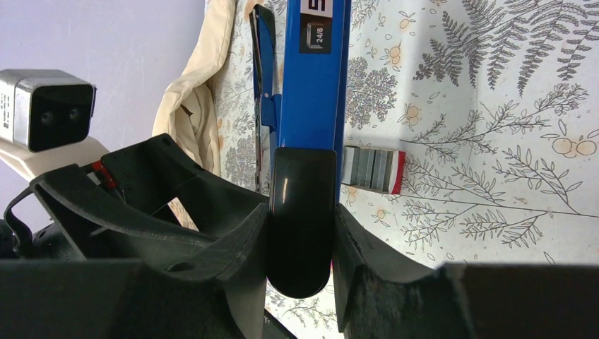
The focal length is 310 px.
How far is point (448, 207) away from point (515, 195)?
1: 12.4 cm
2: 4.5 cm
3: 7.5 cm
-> 2: 4.5 cm
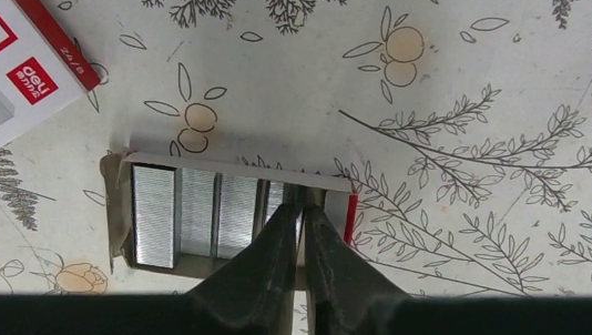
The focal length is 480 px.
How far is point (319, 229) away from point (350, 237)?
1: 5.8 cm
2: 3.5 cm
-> 2: 3.5 cm
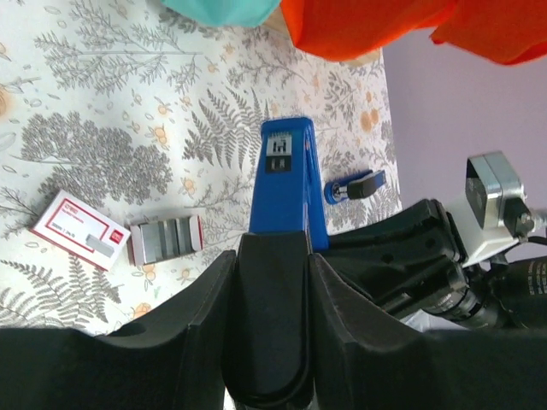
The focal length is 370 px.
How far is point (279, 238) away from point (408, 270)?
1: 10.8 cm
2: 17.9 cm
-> 2: 17.9 cm
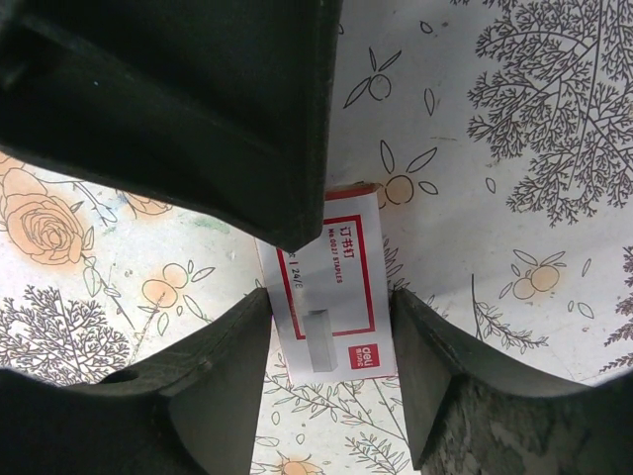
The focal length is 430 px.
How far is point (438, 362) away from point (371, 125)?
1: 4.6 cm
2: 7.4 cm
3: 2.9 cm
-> 2: 7.4 cm
